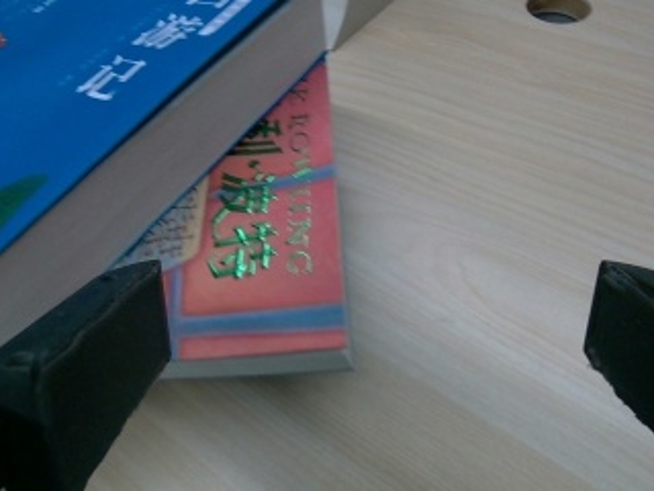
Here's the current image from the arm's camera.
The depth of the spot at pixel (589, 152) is 262 millimeters.
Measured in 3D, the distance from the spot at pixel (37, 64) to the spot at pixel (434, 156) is 208 millimeters.
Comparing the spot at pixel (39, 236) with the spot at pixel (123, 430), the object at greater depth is the spot at pixel (123, 430).
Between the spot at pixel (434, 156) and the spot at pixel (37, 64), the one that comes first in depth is the spot at pixel (37, 64).
